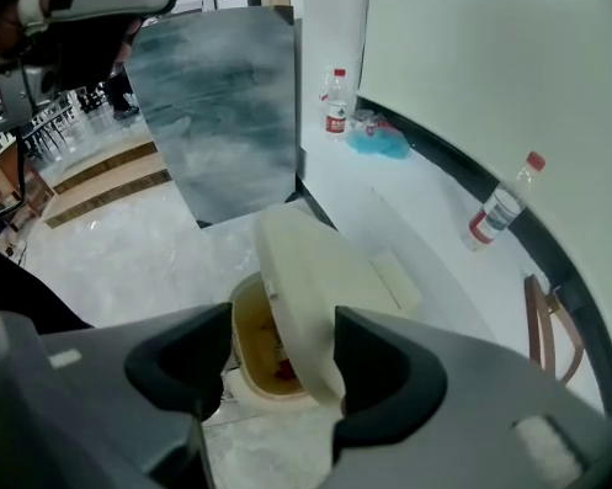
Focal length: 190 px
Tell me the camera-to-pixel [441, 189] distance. 0.451 meters
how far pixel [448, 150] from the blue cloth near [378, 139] 0.231 meters
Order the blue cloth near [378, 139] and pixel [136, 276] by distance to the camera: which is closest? The blue cloth near [378, 139]
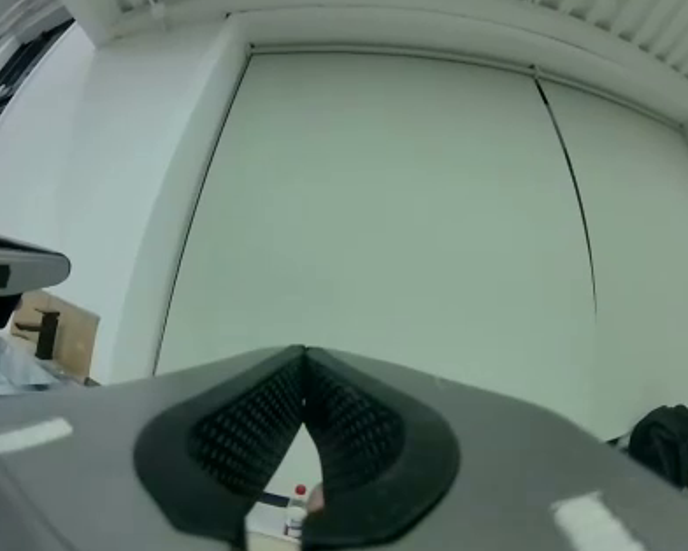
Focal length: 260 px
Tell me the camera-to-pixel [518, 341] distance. 0.930 meters
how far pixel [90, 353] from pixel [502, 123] 1.967 meters
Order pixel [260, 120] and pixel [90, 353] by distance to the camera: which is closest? Pixel [90, 353]
